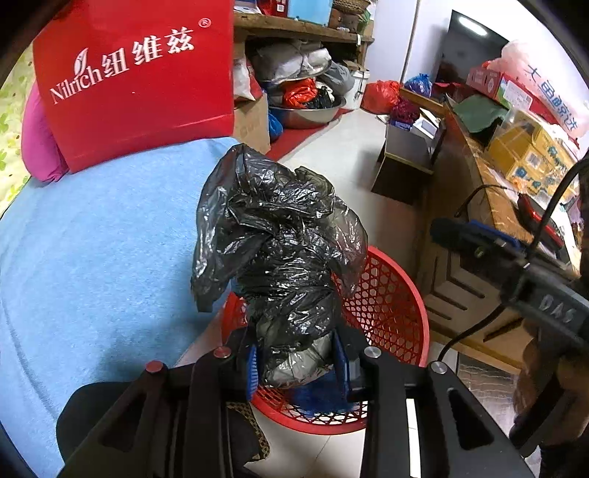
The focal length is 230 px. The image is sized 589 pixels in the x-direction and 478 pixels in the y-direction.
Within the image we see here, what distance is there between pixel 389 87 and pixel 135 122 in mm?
1872

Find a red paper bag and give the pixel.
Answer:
(140,81)

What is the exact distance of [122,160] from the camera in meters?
0.27

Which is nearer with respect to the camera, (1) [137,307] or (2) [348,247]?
(2) [348,247]

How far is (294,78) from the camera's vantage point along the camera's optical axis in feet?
2.81

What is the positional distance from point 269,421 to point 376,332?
0.37m

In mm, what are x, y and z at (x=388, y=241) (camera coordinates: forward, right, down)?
(761, 339, -42)

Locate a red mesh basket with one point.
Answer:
(385,305)

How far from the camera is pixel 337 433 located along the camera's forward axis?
16.7 cm

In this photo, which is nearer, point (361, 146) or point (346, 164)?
point (346, 164)

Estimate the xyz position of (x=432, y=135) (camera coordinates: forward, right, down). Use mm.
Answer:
(1211, 972, -826)

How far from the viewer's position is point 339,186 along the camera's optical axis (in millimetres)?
912

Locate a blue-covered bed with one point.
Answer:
(92, 258)

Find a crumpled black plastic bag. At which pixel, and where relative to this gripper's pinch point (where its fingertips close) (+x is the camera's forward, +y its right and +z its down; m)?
(280, 250), offset (-0.035, -0.005, -0.036)

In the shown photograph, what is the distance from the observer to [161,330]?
0.18m

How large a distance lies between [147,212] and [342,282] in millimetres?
232

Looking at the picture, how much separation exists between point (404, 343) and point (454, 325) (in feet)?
0.90

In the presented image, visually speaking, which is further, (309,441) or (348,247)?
(309,441)

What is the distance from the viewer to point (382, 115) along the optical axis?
1.45 m

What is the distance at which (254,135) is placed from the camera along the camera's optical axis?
84.3cm

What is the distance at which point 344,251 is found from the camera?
105 mm
